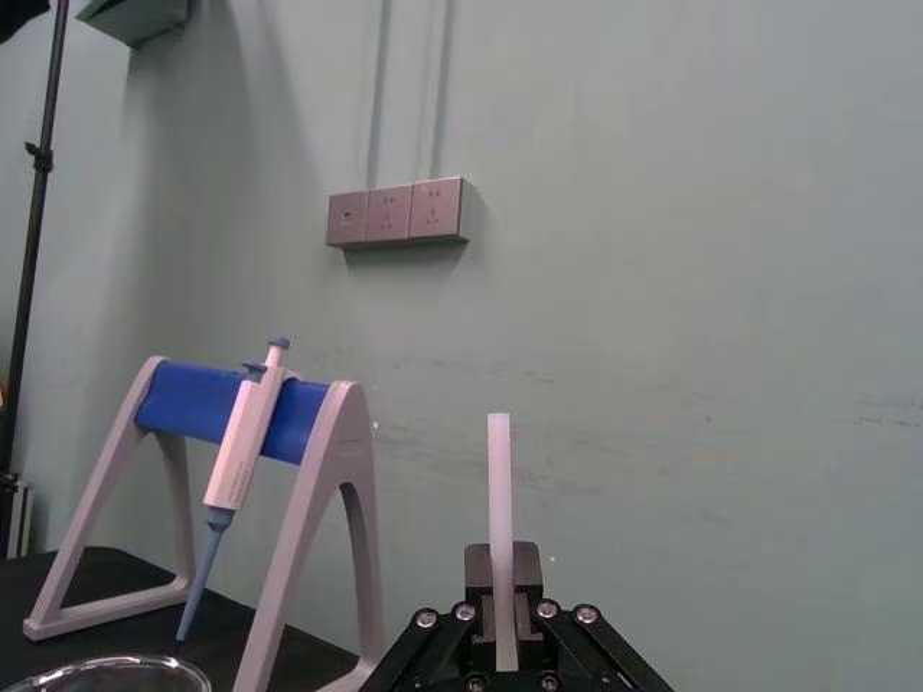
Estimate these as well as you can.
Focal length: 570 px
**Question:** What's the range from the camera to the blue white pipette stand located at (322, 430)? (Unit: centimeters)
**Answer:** 44.0 centimetres

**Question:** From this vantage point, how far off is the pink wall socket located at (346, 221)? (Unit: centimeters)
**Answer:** 93.6 centimetres

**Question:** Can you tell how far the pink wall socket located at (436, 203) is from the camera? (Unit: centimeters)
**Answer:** 84.0 centimetres

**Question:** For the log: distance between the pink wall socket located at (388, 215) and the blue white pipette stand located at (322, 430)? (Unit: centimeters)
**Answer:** 52.6 centimetres

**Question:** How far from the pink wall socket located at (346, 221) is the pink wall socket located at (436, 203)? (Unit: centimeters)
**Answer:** 18.0 centimetres

